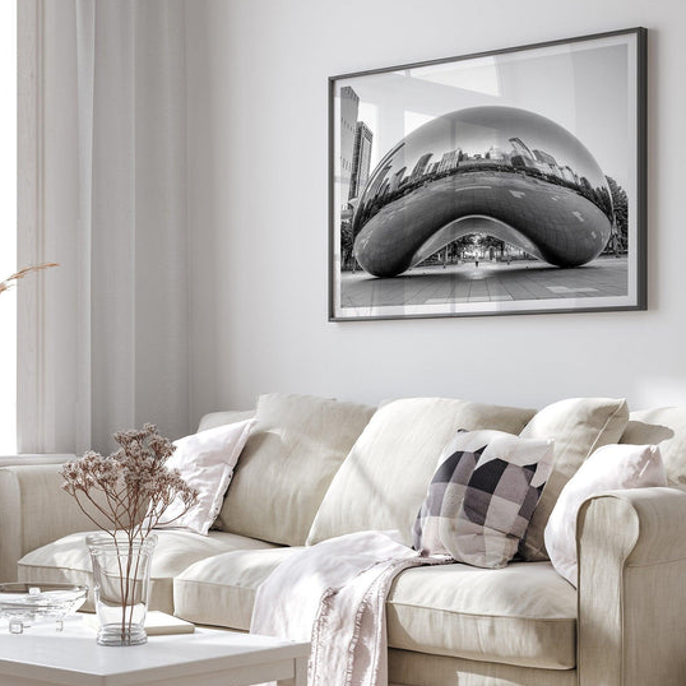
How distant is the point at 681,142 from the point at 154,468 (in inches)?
84.7

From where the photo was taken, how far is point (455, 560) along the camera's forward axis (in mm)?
3448

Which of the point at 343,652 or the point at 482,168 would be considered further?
the point at 482,168

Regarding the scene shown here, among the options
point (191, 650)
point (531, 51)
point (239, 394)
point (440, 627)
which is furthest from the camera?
point (239, 394)

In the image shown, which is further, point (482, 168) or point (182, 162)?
point (182, 162)

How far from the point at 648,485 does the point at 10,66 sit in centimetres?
288

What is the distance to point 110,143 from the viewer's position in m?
5.05

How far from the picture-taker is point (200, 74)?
17.4 feet

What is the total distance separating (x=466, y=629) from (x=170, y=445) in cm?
91

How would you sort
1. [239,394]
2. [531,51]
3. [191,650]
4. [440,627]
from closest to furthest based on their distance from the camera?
[191,650] < [440,627] < [531,51] < [239,394]

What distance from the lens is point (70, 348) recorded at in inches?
192

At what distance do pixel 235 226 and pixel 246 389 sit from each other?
64cm

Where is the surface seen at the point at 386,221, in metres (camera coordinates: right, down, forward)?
(0.16, -0.43, 4.65)

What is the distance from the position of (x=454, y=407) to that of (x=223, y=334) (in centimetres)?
145

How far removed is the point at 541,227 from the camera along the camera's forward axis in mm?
4260

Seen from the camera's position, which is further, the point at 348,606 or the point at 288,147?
the point at 288,147

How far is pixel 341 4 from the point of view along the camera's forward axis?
4.85 meters

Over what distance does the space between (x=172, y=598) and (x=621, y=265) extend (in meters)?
1.69

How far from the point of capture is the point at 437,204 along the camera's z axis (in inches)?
177

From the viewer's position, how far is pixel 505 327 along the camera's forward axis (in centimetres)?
436

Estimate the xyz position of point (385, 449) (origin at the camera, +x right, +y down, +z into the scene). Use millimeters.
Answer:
(131, 327, 4035)

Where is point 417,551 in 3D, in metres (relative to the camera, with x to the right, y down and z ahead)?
(0.20, 0.56, 3.56)

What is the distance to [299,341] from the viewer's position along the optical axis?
492 centimetres
